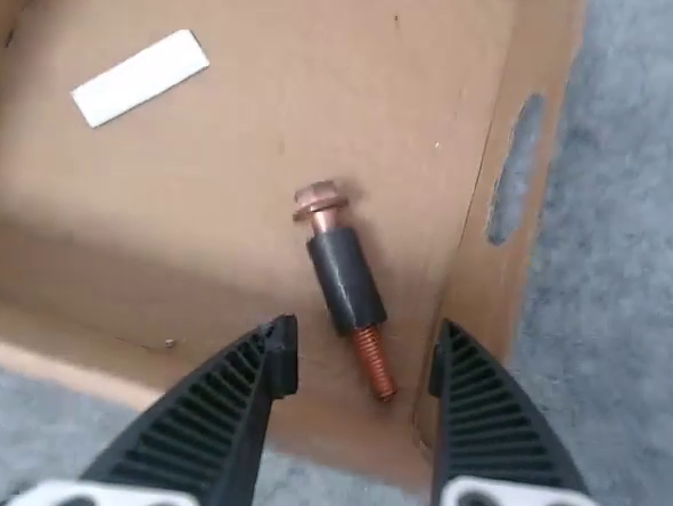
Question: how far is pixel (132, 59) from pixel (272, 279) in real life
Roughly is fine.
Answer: 10 cm

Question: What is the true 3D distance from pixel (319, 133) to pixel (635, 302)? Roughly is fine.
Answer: 13 cm

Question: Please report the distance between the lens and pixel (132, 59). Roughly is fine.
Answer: 20 cm

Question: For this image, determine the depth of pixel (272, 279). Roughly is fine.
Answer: 19 cm

